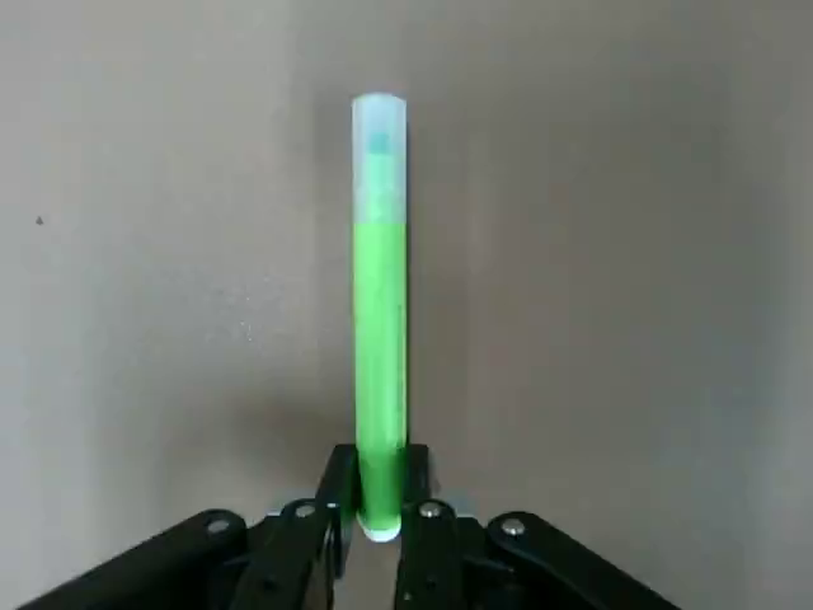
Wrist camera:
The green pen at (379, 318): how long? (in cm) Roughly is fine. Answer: About 13 centimetres
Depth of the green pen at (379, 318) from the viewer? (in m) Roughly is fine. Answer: About 0.14 metres
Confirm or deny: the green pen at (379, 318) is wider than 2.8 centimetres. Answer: No
